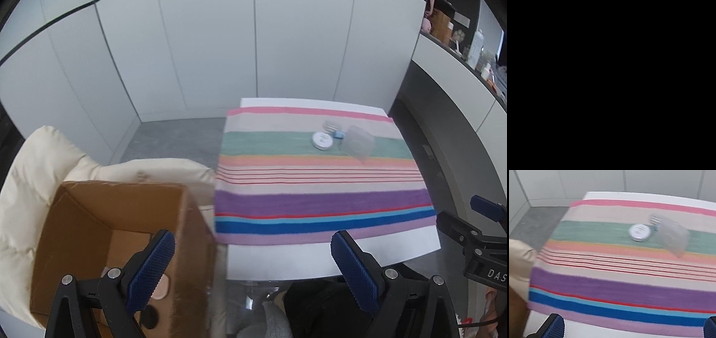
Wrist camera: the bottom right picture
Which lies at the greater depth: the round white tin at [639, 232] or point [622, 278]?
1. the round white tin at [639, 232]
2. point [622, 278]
1.

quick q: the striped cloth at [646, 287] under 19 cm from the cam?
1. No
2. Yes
1.

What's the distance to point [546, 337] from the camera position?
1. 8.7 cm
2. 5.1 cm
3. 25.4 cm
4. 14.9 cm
1.

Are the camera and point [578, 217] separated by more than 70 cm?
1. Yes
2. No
2.

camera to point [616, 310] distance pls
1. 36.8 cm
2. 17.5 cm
1.

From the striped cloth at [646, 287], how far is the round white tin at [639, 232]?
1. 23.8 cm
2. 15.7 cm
2.

